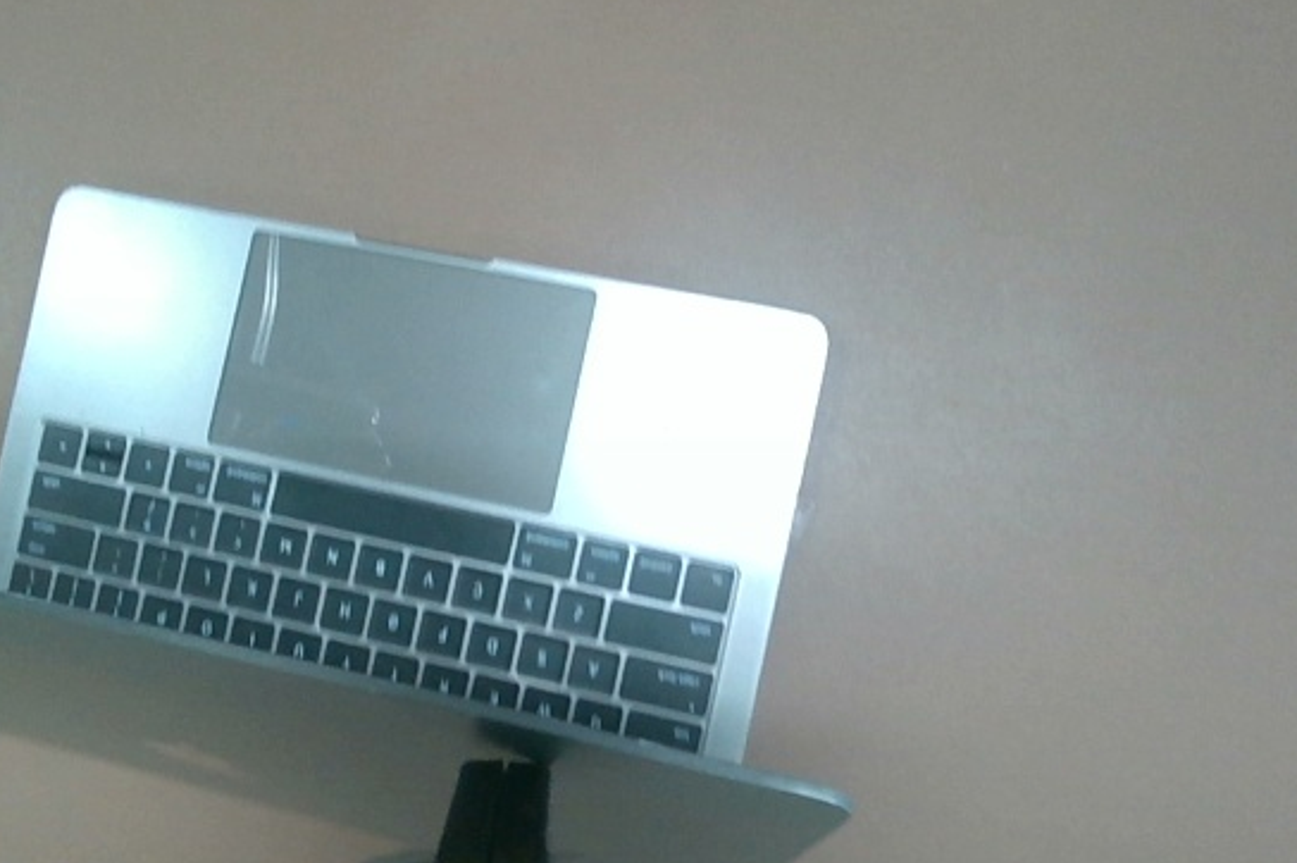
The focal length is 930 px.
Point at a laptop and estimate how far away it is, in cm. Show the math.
Pixel: (499, 485)
Opposite edges: (16, 382), (787, 543)
Size in pixels = √((787 − 16)² + (543 − 382)²) = 788 px
Actual size ≈ 30.4 cm
Distance = focal length × actual size ÷ size in pixels = 930 × 30.4 ÷ 788 = 35.9 cm
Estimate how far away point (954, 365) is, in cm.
32.7
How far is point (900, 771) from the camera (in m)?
0.321
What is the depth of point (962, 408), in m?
0.326
